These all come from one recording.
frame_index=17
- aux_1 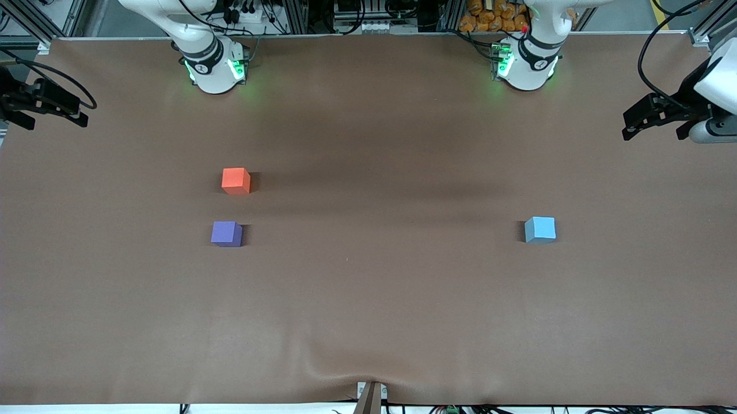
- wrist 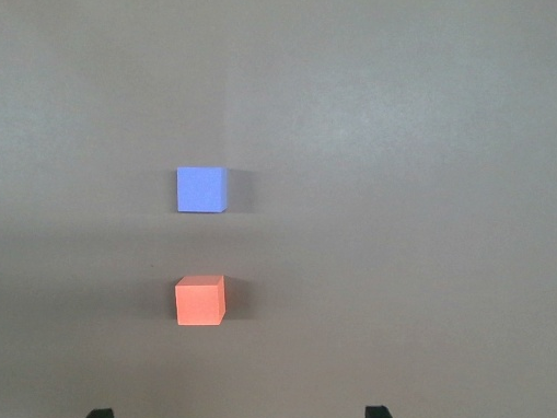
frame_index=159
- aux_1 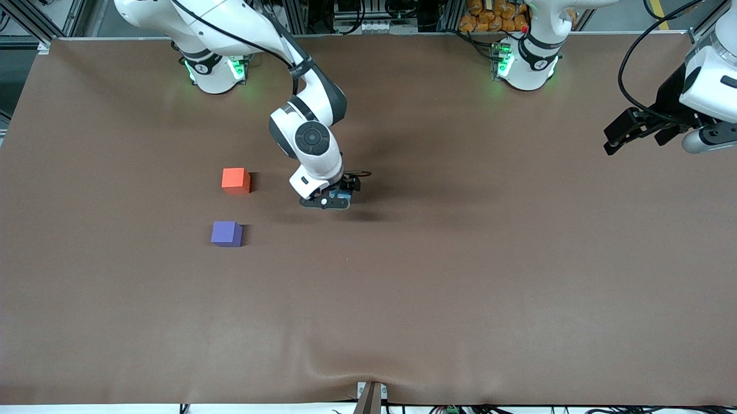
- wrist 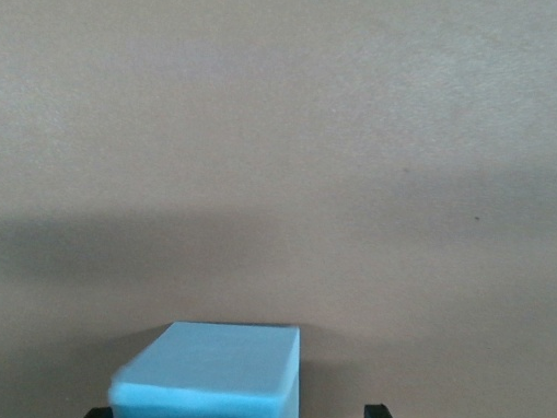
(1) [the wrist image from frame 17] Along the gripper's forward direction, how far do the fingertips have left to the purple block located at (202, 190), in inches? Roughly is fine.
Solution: 17
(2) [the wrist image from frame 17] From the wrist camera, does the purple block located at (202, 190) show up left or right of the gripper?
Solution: left
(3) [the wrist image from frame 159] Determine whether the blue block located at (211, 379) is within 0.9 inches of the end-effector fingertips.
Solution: no
